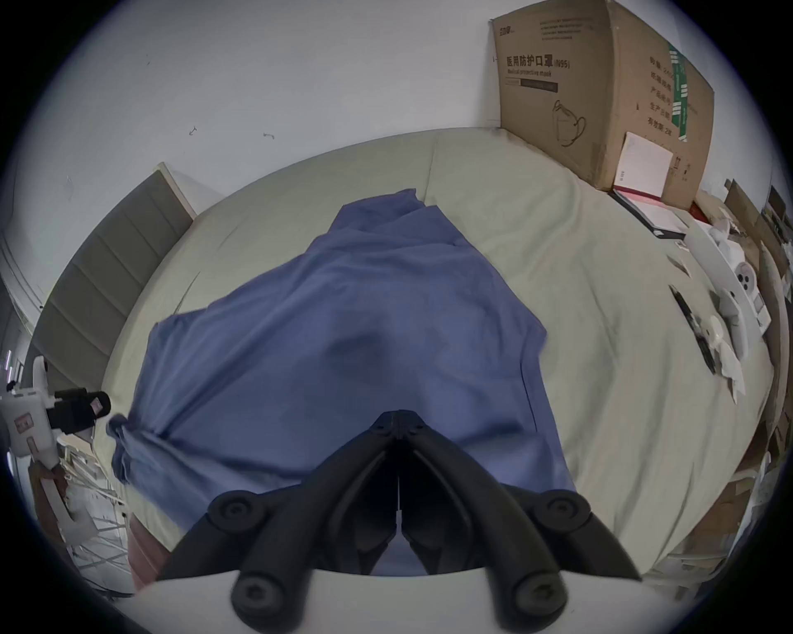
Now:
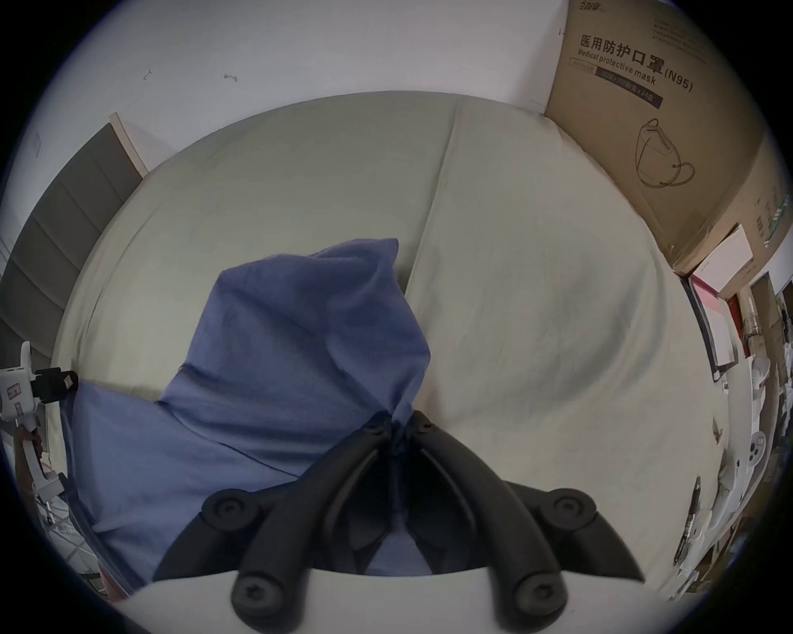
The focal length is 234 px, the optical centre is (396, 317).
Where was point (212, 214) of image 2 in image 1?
[306, 208]
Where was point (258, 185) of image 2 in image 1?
[332, 193]
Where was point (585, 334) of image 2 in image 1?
[510, 209]
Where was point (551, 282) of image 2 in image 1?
[488, 197]
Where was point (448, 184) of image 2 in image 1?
[434, 177]
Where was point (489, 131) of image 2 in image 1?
[456, 149]
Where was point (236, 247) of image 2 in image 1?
[335, 213]
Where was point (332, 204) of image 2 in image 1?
[381, 192]
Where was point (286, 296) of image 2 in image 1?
[374, 214]
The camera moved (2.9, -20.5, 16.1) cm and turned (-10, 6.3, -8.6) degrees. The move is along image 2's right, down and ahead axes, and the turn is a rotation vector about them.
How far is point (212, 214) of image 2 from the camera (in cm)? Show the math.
Same point in image 1: (306, 208)
Lens distortion: too large to triangulate
Estimated depth ≈ 20.7 cm
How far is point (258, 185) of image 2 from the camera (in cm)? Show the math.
Same point in image 1: (332, 193)
Lens distortion: too large to triangulate
Estimated depth ≈ 22.2 cm
